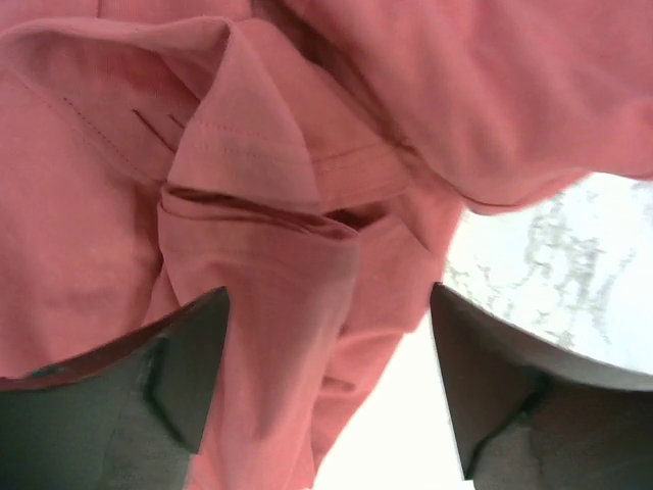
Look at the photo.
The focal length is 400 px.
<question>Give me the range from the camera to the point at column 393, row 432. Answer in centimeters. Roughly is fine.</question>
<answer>25 centimeters</answer>
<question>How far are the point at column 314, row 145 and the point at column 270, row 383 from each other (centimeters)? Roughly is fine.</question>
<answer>10 centimeters</answer>
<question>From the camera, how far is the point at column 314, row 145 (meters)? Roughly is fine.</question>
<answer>0.17 meters</answer>
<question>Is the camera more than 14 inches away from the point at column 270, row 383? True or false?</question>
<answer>false</answer>
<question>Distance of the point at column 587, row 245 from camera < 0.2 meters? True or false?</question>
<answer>false</answer>
